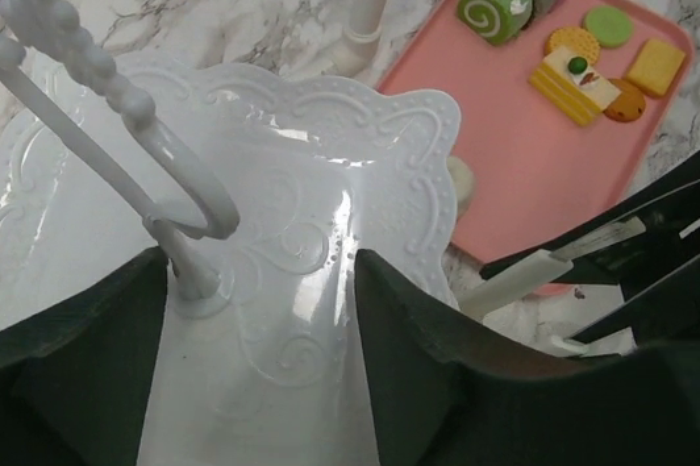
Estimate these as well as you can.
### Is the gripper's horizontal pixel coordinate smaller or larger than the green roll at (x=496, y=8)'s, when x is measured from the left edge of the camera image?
smaller

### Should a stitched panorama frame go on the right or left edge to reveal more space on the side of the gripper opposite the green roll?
left

